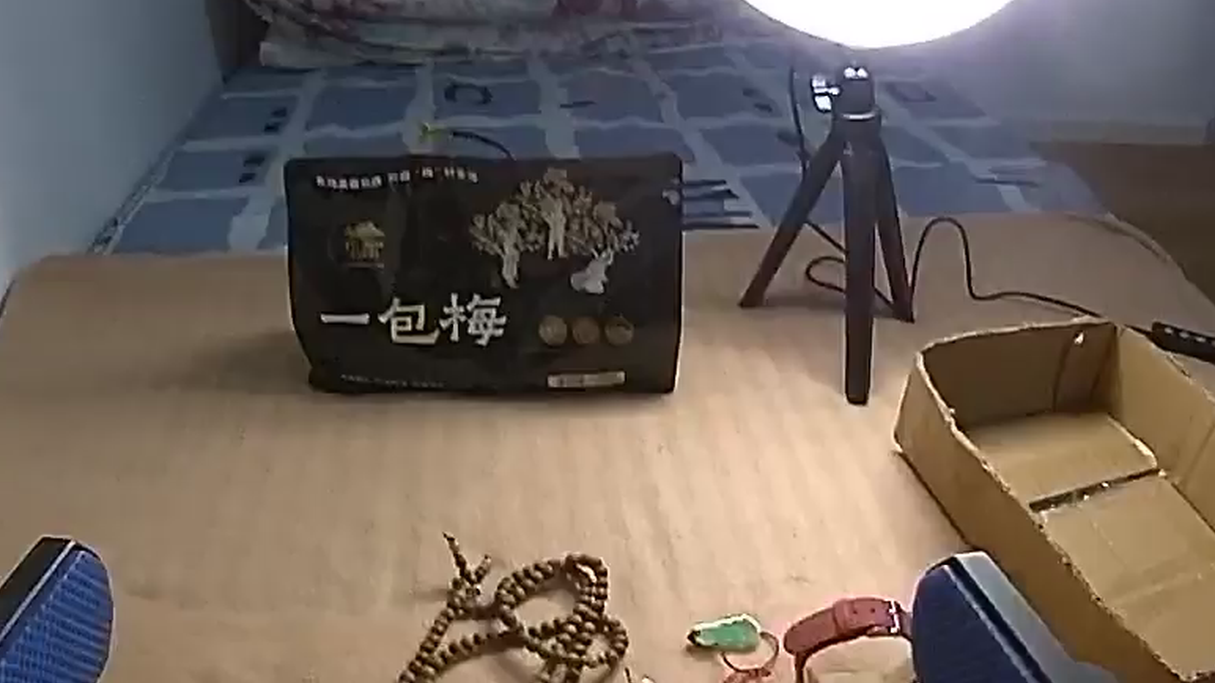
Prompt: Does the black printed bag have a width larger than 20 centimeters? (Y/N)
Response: N

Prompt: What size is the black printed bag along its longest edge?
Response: about 23.2 centimeters

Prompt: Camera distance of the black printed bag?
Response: about 57.4 centimeters

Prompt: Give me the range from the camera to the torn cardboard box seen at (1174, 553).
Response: about 41.7 centimeters

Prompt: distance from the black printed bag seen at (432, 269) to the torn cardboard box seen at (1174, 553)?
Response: about 46.0 centimeters

